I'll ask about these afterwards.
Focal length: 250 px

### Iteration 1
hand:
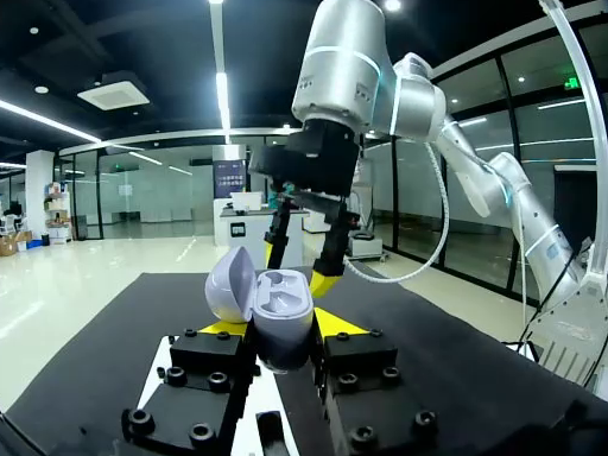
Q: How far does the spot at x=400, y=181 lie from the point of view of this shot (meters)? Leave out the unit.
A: 3.49
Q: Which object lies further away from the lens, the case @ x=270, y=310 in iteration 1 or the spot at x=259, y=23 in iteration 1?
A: spot at x=259, y=23 in iteration 1
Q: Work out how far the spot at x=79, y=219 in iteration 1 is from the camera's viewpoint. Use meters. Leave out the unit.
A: 4.00

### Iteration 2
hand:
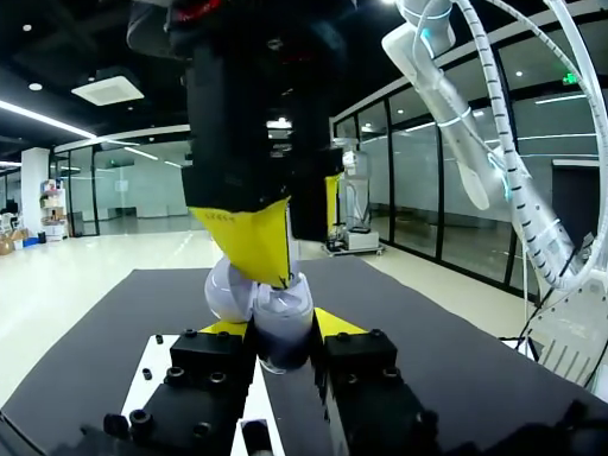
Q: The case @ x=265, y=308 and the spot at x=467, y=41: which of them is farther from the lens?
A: spot at x=467, y=41
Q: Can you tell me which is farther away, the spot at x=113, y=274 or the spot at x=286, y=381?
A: spot at x=113, y=274
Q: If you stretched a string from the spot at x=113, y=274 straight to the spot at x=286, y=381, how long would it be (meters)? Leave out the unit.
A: 2.95
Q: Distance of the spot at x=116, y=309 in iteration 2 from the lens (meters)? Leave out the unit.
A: 0.38
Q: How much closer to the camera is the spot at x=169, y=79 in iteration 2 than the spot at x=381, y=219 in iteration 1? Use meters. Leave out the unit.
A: 1.21
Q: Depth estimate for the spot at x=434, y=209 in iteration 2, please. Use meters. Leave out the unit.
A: 2.82
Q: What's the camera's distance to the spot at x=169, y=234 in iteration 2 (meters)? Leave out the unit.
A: 4.42
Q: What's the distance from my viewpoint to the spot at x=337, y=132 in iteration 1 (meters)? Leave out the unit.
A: 0.25
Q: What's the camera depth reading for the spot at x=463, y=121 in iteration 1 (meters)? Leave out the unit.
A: 2.34
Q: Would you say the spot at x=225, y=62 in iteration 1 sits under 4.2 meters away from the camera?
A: yes
